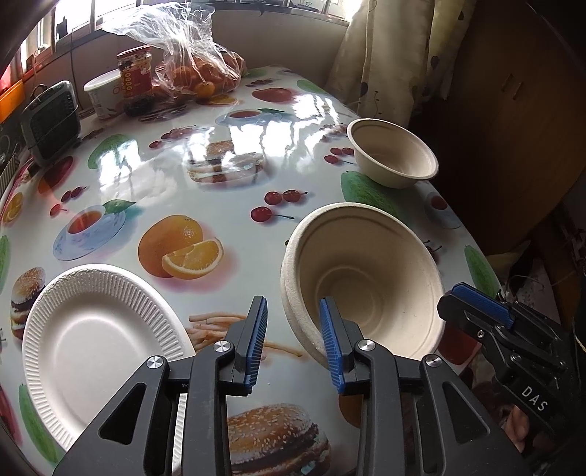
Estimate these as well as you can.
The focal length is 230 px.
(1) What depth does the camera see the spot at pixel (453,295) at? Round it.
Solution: about 0.12 m
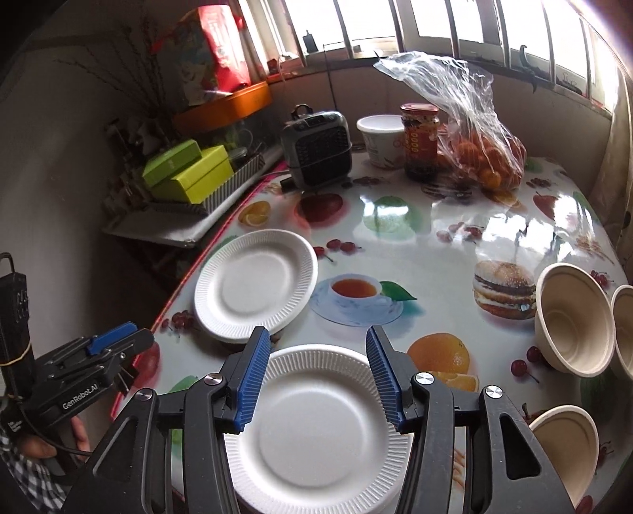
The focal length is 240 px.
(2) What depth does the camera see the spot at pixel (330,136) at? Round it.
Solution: about 0.36 m
